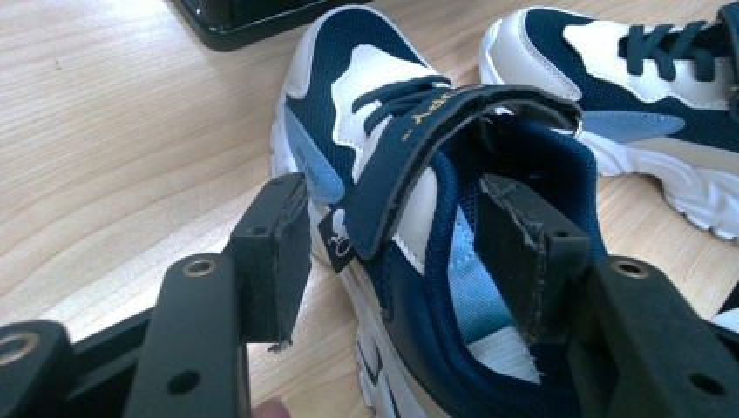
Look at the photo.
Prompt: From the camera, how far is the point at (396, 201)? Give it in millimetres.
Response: ~104 millimetres

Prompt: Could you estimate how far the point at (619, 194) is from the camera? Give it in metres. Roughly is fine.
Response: ~0.24 metres

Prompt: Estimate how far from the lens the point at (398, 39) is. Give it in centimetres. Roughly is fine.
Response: ~19 centimetres

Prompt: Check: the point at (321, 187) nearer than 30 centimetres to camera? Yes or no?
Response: Yes

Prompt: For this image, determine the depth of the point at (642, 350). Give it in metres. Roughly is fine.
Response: ~0.05 metres

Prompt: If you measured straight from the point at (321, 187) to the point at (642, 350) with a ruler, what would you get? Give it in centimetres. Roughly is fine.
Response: ~11 centimetres

